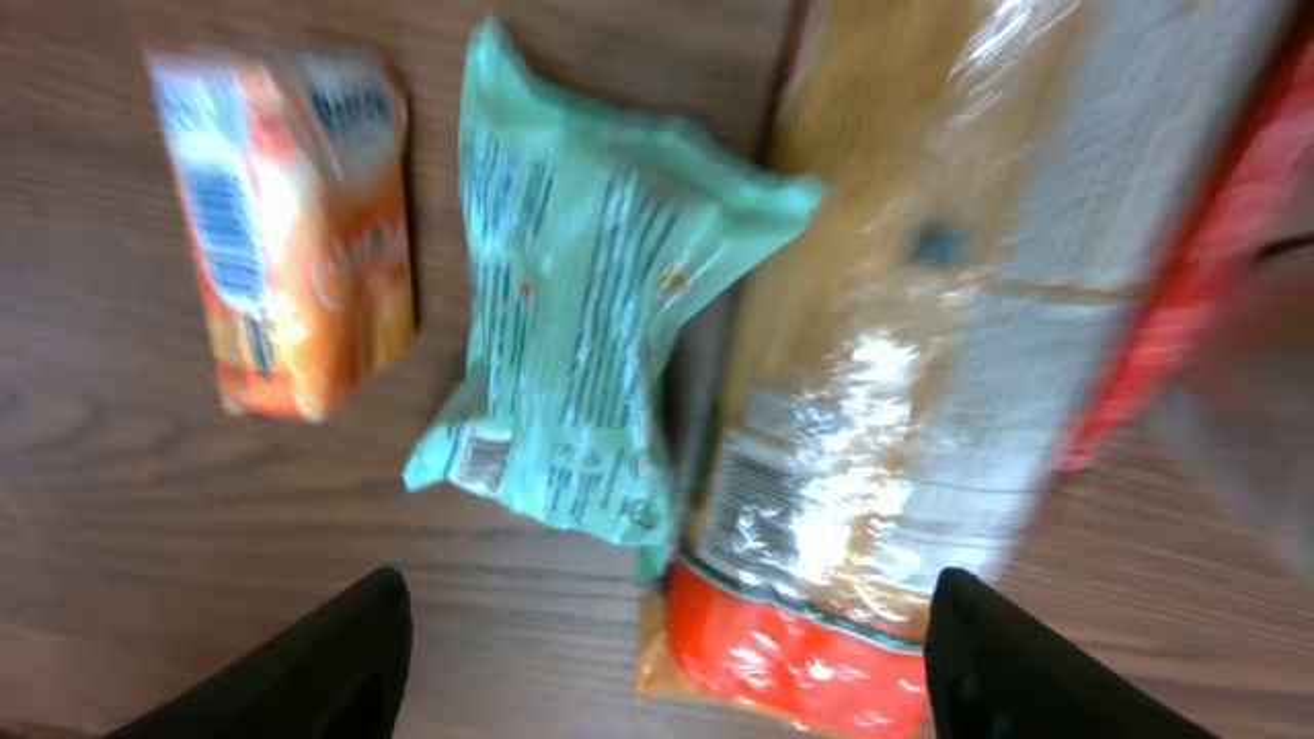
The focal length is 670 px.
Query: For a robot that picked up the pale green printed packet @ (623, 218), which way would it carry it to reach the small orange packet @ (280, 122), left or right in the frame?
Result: left
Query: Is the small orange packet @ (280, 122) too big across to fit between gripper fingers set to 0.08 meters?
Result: no
